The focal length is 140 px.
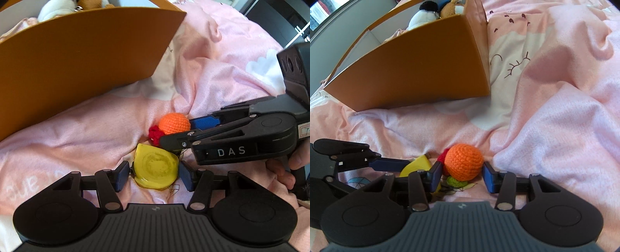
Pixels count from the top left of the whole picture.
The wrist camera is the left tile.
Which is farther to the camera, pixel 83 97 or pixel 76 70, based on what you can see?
pixel 83 97

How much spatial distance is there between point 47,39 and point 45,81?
4.3 cm

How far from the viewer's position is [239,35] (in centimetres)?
22.2

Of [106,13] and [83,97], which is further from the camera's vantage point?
[83,97]

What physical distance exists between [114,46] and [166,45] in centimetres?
7.4

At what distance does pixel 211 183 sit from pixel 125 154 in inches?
4.32

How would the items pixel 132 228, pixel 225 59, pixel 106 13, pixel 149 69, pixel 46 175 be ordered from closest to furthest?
pixel 132 228
pixel 106 13
pixel 46 175
pixel 149 69
pixel 225 59

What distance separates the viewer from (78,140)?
0.139 metres

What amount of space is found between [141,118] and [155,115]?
0.022 meters

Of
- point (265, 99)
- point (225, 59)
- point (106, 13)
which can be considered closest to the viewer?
point (106, 13)

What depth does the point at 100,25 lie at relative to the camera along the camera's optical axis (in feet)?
0.273

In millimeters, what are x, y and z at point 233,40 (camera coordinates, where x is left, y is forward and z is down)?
(-161, 226, -185)

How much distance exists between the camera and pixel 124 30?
0.102 metres

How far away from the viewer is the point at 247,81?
0.650 ft

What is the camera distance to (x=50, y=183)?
109 millimetres

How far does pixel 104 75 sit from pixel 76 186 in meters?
0.120

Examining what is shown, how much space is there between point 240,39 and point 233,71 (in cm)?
10.5

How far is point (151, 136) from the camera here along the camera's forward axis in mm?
179

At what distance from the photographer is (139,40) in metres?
0.126

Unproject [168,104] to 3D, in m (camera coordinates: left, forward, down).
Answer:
(-0.020, 0.210, -0.038)

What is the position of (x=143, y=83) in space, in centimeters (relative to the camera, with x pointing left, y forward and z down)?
(1.8, 21.5, -7.1)

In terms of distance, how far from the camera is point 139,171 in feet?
0.471

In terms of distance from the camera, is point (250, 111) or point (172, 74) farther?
point (172, 74)
